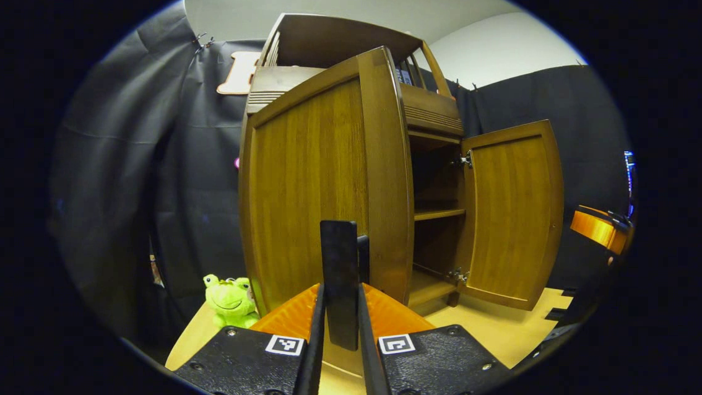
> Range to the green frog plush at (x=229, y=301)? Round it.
around 31 centimeters
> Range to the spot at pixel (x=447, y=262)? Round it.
around 51 centimeters
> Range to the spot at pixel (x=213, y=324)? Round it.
around 33 centimeters
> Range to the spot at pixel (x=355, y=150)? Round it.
around 16 centimeters
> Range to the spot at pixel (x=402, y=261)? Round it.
around 13 centimeters
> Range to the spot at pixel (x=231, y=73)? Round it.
around 55 centimeters
